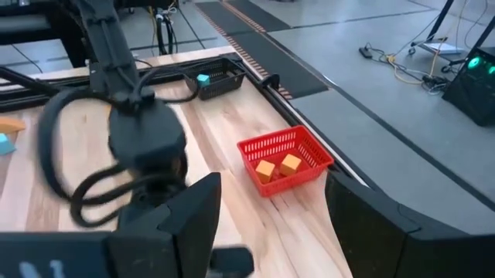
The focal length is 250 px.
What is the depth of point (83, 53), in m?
0.98
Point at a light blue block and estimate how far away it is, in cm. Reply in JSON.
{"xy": [203, 78], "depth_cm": 70.7}
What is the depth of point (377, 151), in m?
1.82
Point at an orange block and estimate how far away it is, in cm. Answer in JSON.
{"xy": [265, 168], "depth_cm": 47.7}
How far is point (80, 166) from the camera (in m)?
0.50
